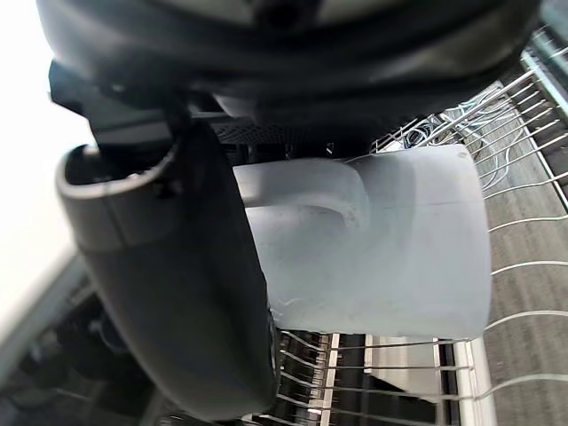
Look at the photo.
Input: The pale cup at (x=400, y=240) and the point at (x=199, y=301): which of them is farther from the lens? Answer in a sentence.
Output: The pale cup at (x=400, y=240) is the farther one.
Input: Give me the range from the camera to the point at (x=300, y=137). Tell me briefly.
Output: Maybe 3.3 inches.
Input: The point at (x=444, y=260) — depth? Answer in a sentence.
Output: The point at (x=444, y=260) sits about 3.4 inches away.
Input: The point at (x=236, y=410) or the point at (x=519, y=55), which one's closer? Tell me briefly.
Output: Going with the point at (x=519, y=55).
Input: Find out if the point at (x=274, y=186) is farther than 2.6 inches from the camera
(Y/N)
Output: Y.
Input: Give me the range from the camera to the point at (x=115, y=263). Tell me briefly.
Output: Depth: 2.0 inches.
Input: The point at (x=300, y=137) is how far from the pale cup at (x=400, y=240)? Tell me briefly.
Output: Approximately 1.8 inches.
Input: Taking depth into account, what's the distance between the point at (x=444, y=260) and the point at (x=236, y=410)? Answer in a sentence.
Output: They're about 3.1 inches apart.
